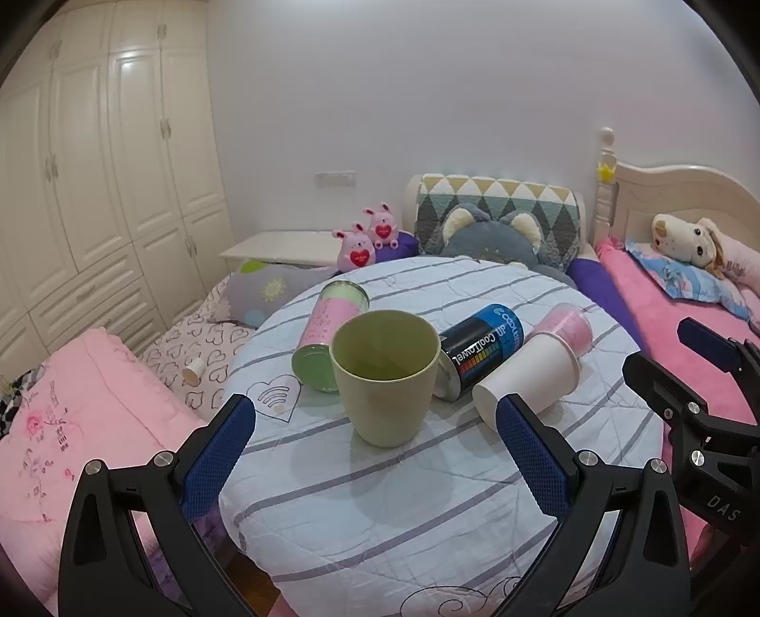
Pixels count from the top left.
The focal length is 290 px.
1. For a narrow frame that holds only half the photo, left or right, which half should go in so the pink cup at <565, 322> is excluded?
left
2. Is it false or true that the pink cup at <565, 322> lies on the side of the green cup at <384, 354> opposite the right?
false
